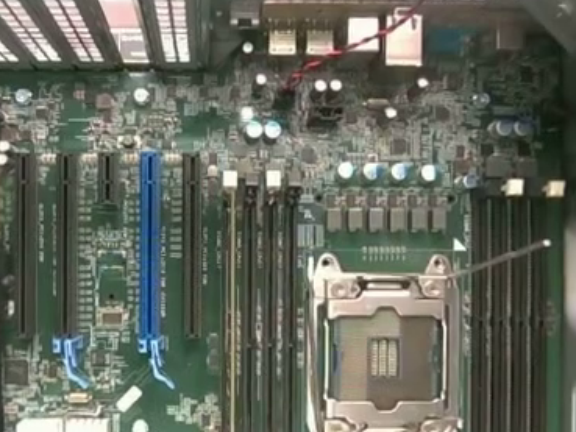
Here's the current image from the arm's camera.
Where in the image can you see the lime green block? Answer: no lime green block visible
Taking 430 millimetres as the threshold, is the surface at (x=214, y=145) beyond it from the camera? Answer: nope
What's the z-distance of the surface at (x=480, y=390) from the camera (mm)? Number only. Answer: 312
